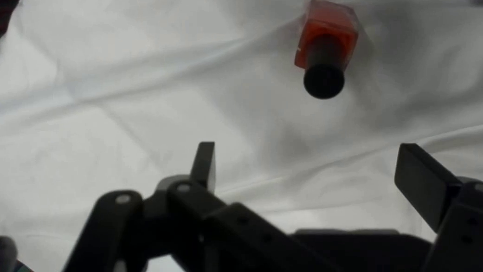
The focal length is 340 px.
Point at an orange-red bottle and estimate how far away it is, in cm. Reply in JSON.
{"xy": [331, 33], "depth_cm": 17.2}
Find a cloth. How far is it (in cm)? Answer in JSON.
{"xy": [141, 68], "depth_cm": 25.4}
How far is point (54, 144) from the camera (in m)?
0.311
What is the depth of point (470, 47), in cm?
19.7
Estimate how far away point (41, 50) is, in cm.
26.7
